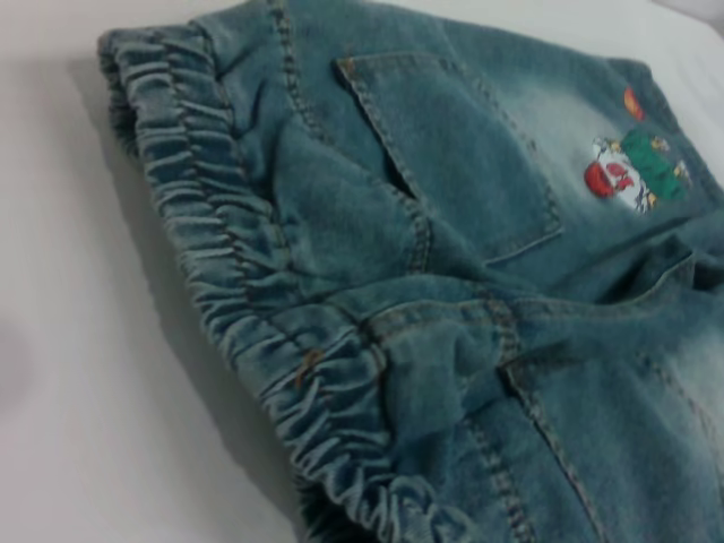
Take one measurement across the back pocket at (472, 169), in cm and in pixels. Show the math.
Actual size ~ 12.0 cm
Opposite edges: (407, 53), (519, 252)
Size in the image = sqrt((519 - 407)**2 + (252 - 53)**2) = 228 px
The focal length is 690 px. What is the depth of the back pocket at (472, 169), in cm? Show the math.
Distance from the camera = focal length * actual size / size in the image = 690 * 12.0 / 228 = 36.3 cm
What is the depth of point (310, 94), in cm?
31.0
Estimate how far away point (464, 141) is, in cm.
36.5
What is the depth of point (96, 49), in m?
0.27
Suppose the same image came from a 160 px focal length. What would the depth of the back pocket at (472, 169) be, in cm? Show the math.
Distance from the camera = focal length * actual size / size in the image = 160 * 12.0 / 228 = 8.4 cm
